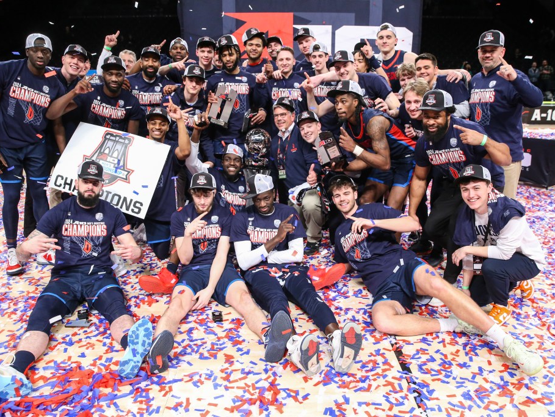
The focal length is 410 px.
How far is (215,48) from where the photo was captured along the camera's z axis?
245 inches

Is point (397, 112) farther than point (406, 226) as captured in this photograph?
Yes

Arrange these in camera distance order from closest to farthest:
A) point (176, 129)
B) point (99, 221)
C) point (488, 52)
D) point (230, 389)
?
1. point (230, 389)
2. point (99, 221)
3. point (488, 52)
4. point (176, 129)

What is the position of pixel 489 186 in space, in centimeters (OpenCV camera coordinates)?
(186, -19, 358)

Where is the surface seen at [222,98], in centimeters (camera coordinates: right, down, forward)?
(-71, -142, 529)

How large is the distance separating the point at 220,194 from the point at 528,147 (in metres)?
6.37

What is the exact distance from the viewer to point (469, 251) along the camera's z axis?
141 inches

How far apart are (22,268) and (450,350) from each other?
4.44 meters

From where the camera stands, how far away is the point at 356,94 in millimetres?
4542

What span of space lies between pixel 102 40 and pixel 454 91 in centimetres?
2024

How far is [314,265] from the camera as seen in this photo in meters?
4.76

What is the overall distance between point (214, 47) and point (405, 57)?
9.97ft

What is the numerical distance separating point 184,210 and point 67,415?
6.67ft

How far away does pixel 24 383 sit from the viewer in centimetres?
266

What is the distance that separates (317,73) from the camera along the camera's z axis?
5.78m

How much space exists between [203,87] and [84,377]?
3771 mm

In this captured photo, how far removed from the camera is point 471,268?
12.2ft

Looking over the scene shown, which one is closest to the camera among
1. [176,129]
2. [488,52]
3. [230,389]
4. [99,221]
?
[230,389]

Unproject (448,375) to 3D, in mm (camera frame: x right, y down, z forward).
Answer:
(1194, 1167, 2866)

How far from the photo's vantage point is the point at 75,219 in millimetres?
3689

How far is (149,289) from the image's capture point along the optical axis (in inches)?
158

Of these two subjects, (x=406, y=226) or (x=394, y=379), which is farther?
(x=406, y=226)
